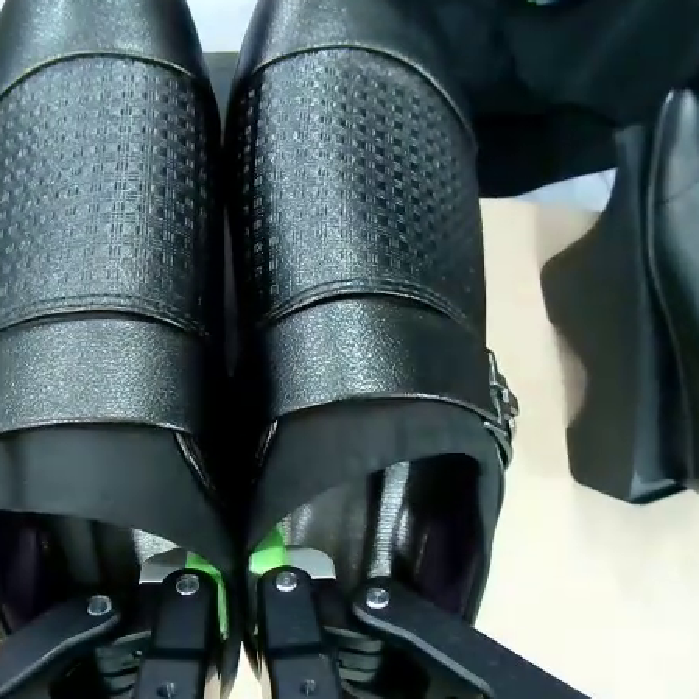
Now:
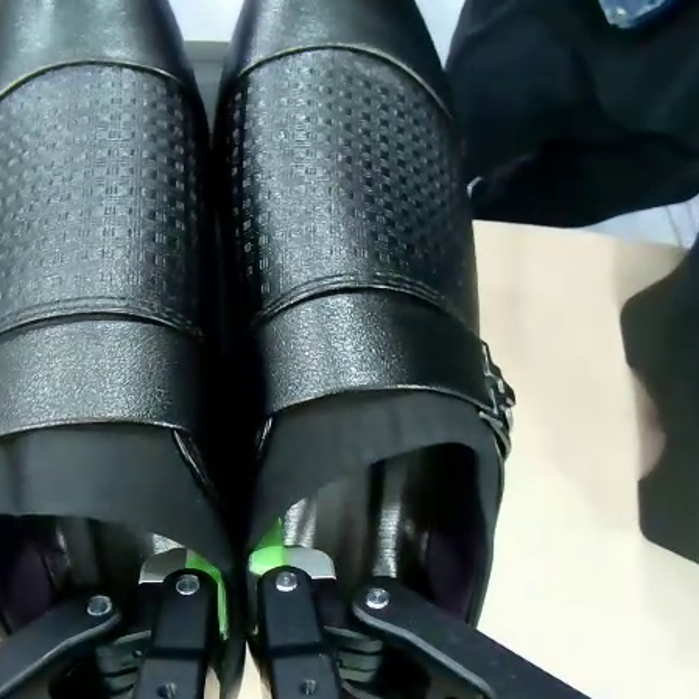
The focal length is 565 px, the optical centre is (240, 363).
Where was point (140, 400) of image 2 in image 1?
moved
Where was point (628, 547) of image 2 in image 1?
[561, 490]
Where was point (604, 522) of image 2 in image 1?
[535, 468]
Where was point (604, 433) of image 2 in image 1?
[529, 385]
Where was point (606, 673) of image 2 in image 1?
[550, 611]
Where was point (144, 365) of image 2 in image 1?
moved
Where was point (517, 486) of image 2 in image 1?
hidden
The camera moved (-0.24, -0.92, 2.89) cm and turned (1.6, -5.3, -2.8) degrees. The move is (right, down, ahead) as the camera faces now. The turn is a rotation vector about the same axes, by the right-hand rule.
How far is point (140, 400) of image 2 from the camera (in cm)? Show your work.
In image 1: it moved, so can't triangulate
Depth by eye ≈ 11.1 cm
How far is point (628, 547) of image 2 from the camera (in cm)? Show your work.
In image 1: (561, 490)
Lens distortion: too large to triangulate
Depth by eye ≈ 30.4 cm
